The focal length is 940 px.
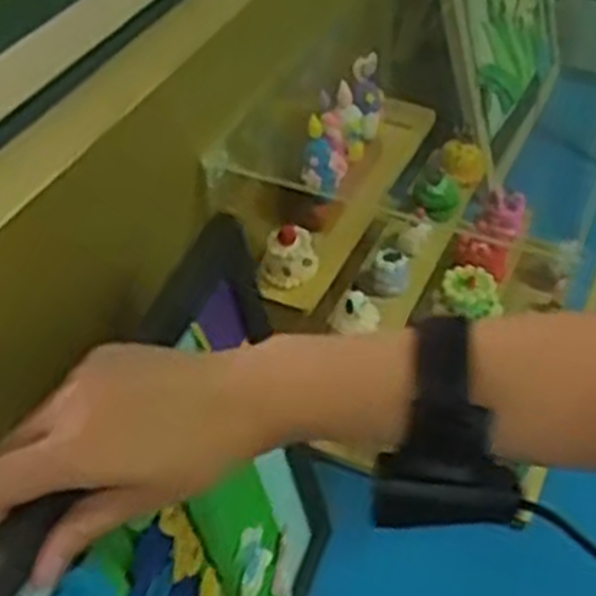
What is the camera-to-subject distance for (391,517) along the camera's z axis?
0.449m

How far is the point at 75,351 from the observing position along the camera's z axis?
585mm

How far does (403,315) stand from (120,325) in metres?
0.251

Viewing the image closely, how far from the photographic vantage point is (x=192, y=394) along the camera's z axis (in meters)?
0.410

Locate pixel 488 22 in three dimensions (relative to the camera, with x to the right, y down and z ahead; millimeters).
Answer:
(185, -269, 890)

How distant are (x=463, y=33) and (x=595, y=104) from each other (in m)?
0.328

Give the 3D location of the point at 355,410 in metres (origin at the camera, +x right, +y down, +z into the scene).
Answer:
(0.025, 0.048, 0.411)

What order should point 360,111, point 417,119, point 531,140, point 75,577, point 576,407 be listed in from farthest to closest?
1. point 531,140
2. point 417,119
3. point 360,111
4. point 75,577
5. point 576,407

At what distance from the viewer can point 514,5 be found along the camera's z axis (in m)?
0.938

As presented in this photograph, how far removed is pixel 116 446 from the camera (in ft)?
1.309

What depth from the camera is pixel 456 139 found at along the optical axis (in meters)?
0.828

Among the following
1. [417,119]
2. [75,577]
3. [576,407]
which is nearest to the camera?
[576,407]

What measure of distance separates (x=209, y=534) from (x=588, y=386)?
255 millimetres

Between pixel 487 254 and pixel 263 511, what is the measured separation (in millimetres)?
332

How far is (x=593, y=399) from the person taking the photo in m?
0.391

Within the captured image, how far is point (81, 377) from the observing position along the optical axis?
41.6 centimetres

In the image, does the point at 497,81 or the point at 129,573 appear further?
the point at 497,81

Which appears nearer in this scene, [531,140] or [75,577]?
[75,577]

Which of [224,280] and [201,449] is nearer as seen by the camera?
[201,449]

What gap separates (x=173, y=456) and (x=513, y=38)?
2.262 ft

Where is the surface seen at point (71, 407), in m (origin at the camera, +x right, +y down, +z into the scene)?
(-0.092, 0.044, 0.407)

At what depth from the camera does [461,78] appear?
2.929 ft

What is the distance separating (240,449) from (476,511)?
4.74 inches
